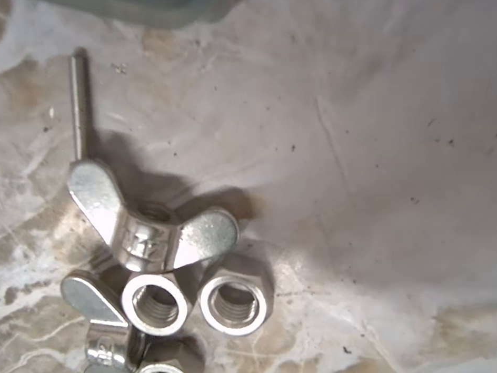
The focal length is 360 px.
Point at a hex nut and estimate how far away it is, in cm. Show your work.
Pixel: (236, 293)
Edge pixels: (225, 333), (249, 257)
Size in the image = sqrt((249 - 225)^2 + (333 - 257)^2) = 80 px
True size: about 2.8 cm
Distance = focal length * true size / size in the image = 360 * 2.8 / 80 = 12.6 cm
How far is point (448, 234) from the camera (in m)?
0.114
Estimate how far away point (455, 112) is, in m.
0.101
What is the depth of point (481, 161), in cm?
10.5
